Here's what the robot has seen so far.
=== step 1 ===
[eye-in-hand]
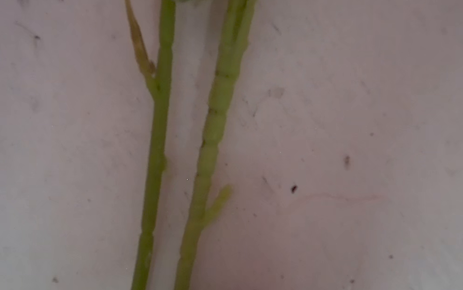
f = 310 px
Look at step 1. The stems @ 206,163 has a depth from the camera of 4 inches.
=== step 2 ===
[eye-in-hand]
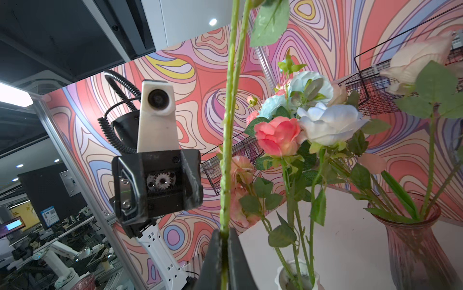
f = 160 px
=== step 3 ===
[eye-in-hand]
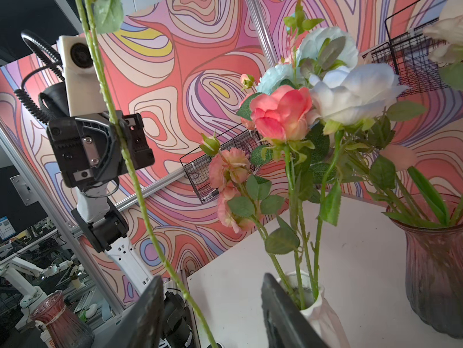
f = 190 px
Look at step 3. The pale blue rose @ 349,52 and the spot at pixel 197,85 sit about 25 inches from each other.
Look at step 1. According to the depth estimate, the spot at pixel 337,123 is 4 inches from the camera.
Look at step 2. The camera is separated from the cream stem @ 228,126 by 4 inches.
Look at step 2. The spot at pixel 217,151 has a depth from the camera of 34 inches.
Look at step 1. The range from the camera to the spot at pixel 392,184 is 4 inches.
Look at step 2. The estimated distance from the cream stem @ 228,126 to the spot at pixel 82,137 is 34 inches.
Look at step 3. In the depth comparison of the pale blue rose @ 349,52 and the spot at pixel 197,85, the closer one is the pale blue rose @ 349,52.
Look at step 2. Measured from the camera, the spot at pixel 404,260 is 13 inches away.
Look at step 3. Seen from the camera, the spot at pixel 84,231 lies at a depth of 18 inches.
